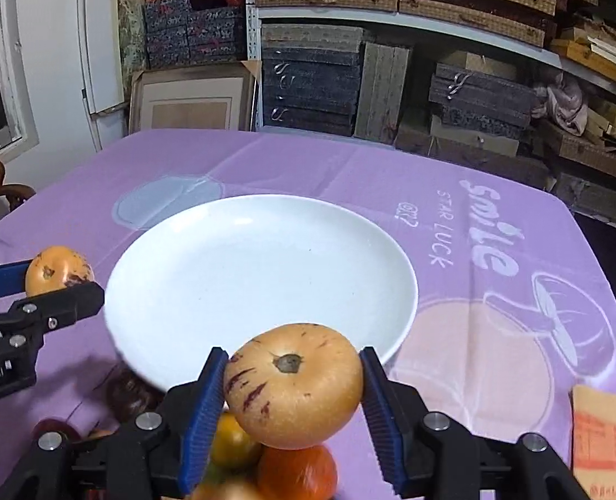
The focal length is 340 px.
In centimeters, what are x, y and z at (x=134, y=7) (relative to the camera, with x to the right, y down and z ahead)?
(-80.5, -119.1, 117.2)

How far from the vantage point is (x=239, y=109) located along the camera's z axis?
1.25m

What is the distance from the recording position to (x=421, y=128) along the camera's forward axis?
1228mm

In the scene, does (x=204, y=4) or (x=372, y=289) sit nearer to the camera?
(x=372, y=289)

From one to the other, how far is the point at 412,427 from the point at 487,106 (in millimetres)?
1294

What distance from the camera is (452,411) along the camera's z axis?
215mm

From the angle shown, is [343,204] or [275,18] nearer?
[343,204]

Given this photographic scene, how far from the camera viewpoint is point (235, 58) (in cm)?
128.1

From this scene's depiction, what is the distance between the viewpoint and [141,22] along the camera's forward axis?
1.25m

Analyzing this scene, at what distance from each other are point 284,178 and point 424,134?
89.9cm

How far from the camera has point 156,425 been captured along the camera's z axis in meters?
0.07

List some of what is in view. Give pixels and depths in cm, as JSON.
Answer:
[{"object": "purple tablecloth", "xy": [460, 195], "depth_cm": 48.7}]

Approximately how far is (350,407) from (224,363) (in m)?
0.04

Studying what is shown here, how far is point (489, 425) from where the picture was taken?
20.3cm

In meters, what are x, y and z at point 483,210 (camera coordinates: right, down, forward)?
(0.259, -0.061, 0.455)

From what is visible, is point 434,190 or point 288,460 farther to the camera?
point 434,190

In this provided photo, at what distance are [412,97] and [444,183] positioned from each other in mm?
911

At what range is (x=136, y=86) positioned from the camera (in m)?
1.32
